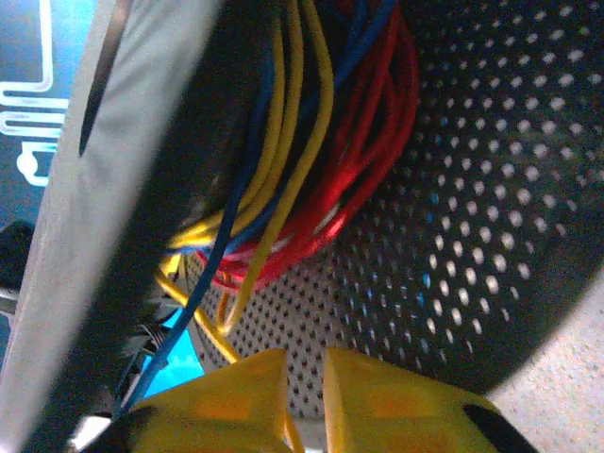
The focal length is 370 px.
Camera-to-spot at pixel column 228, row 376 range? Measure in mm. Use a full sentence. The distance from the camera to the spot at pixel column 228, row 376 is 76 millimeters.
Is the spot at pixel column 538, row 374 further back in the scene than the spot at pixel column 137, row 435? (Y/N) Y
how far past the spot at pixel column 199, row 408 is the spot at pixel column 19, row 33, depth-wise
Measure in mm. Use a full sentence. The range offset of the spot at pixel column 19, row 33 beyond the spot at pixel column 199, row 408 is 597 millimeters.
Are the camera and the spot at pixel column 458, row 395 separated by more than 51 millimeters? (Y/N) Y
